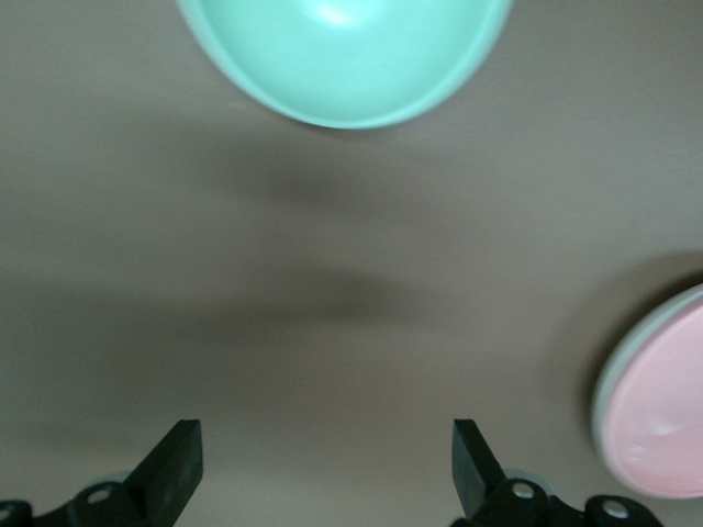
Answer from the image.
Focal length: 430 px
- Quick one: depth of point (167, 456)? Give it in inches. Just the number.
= 4.9
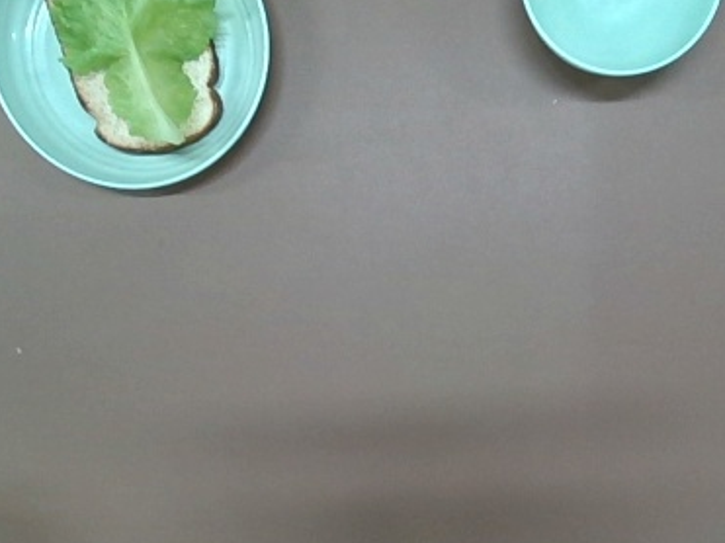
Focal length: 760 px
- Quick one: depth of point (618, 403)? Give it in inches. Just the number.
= 21.6
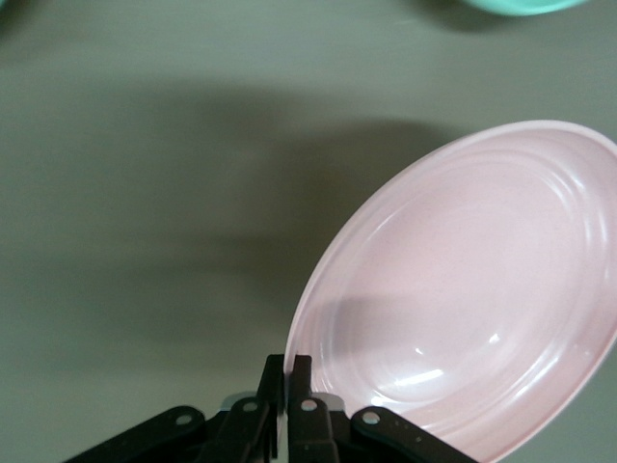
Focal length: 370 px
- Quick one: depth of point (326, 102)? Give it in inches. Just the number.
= 10.0
